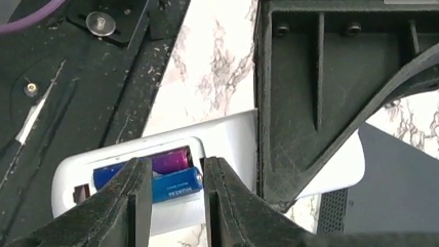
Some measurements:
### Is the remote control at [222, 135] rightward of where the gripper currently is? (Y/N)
Y

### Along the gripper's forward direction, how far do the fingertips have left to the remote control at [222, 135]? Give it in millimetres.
28

